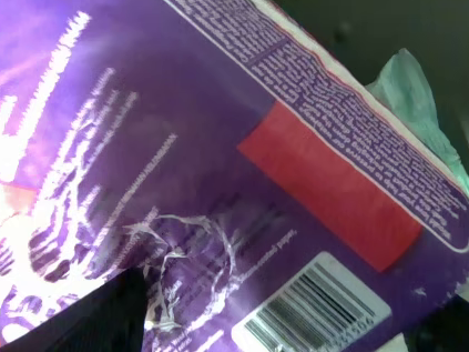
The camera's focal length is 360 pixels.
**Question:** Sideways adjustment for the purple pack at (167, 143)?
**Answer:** Left: 2.0 centimeters.

